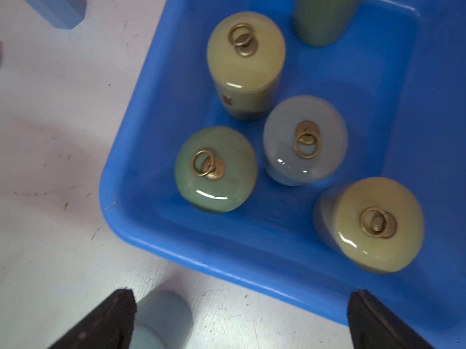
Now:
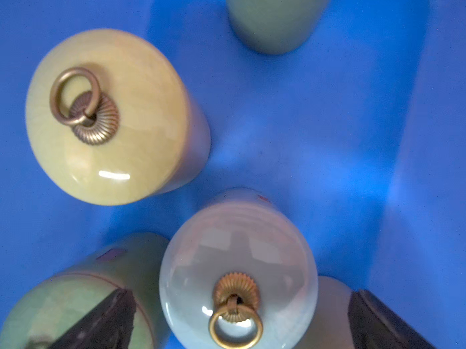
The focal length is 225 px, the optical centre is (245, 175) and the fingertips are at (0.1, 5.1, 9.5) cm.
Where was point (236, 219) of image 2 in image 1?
[308, 100]
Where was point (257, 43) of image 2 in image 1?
[308, 38]
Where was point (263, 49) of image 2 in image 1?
[311, 42]
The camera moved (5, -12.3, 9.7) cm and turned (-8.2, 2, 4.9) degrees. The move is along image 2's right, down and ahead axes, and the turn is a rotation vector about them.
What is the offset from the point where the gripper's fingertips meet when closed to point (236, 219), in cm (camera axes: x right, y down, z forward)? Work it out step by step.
Match in image 1: (308, 100)
Lens distortion: small
Corrected for the turn = (308, 100) rotated by (8.2, -2, -4.9) degrees = (295, 58)
Disparity in y = 58 - 219 = -161 px
Pixels from centre = 58 - 175 = -117 px
Depth = (focal length * move down - pixels from centre * move ahead) / disparity = (225 * (-12.3) - (-117) * 9.7) / (-161) = (-2767.5 - (-1134.9)) / (-161) = -1632.6 / (-161) = 10.1 cm
Right of the camera: about -0.4 cm
Down from the camera: about 1.8 cm
Offset = (right, down, depth) - fingertips = (-0.4, 1.8, 10.1) - (0.1, 5.1, 9.5) = (-0.5, -3.3, 0.6) cm
Is that point where the fingertips would close? no
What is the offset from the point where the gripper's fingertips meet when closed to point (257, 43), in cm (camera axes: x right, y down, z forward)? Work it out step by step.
Match in image 1: (308, 38)
Lens distortion: small, but non-square pixels can throw off triangulation
Depth: about 18.3 cm
Right of the camera: about 1.0 cm
Down from the camera: about -10.0 cm
Offset = (right, down, depth) - fingertips = (1.0, -10.0, 18.3) - (0.1, 5.1, 9.5) = (0.9, -15.1, 8.8) cm
Is that point where the fingertips would close? no
